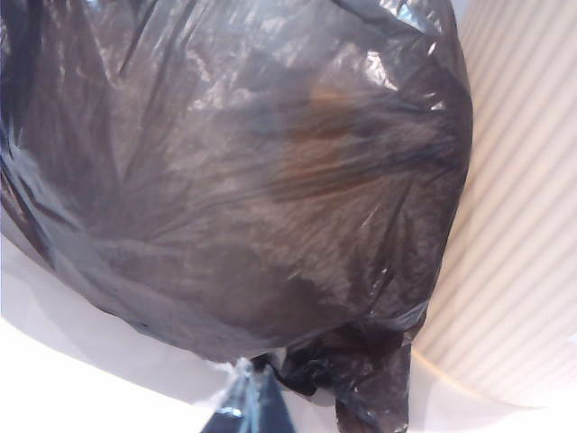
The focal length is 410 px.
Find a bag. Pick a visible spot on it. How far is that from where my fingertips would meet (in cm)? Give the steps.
Where the fingertips would meet: at (256, 381), depth ≈ 9.5 cm
Bag: at (244, 171), depth ≈ 16.7 cm
Forward = object depth − fingertip depth = 16.7 − 9.5 = 7.2 cm
Right of the fingertips ≈ -1.2 cm
Down from the fingertips ≈ -5.7 cm
Distance = √(forward² + right² + down²) = √(7.2² + (-1.2)² + (-5.7)²) = 9.3 cm
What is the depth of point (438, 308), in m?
0.25
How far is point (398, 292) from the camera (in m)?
0.18
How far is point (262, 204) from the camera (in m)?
0.17
